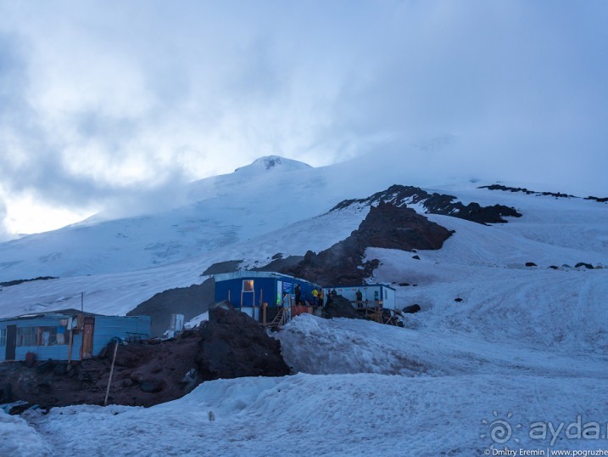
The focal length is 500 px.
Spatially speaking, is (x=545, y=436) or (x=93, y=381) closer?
(x=545, y=436)

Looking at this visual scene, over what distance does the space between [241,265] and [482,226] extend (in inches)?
1206

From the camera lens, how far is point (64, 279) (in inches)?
2558

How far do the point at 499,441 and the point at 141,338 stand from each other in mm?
17995

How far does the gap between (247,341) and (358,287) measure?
48.3 ft

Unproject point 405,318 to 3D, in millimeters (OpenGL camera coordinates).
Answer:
(6117, -5438, -29983)

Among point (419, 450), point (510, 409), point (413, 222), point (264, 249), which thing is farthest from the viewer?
point (264, 249)

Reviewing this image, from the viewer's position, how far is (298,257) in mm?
55746

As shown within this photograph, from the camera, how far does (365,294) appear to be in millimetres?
30565

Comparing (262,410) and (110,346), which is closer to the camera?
(262,410)

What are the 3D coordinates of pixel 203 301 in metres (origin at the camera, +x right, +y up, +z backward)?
(-8.96, -6.53, -44.23)

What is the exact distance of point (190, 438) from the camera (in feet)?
30.2

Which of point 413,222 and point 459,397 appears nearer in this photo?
point 459,397

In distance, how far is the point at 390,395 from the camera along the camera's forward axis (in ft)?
36.8

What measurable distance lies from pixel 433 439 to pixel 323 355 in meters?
8.98

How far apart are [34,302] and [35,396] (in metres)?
43.5

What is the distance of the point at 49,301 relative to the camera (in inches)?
2160

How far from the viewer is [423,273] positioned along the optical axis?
43.2 meters

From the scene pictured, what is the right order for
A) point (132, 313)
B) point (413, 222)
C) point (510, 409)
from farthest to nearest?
point (413, 222), point (132, 313), point (510, 409)

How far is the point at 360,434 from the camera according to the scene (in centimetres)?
930

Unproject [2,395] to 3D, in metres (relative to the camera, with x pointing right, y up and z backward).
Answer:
(-9.26, -5.11, -15.23)

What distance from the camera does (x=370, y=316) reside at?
90.3 feet

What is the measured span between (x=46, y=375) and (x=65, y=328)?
2.10 meters
